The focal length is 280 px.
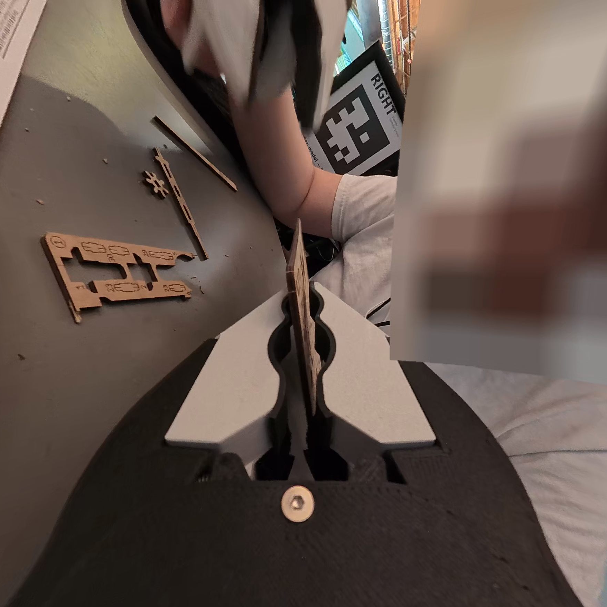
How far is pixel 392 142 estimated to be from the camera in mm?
712

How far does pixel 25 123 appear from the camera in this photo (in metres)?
0.115

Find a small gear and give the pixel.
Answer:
[156, 184]

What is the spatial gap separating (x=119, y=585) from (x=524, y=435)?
0.360m

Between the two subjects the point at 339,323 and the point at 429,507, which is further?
the point at 339,323

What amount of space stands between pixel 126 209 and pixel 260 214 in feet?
0.736

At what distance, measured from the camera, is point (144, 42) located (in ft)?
0.821

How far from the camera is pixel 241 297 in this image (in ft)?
0.728

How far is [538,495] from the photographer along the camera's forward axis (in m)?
0.247

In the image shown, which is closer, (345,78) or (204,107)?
(204,107)

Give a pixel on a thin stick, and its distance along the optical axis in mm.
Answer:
(197, 154), 250 mm

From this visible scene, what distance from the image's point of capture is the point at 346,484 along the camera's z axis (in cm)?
5.2

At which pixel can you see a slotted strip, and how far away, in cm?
[180, 200], 19.2 cm

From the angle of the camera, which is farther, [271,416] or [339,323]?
[339,323]

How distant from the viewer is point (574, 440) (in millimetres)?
261

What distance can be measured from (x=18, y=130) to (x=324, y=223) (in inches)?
13.21

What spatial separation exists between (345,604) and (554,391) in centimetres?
35.8

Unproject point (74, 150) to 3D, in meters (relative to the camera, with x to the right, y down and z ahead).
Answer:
(-0.106, -0.071, 0.132)

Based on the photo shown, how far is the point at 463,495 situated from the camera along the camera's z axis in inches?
2.11

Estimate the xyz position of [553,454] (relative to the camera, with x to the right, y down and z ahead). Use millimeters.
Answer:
(241, 145, 262)

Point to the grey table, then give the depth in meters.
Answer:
[46,391], 0.084 meters
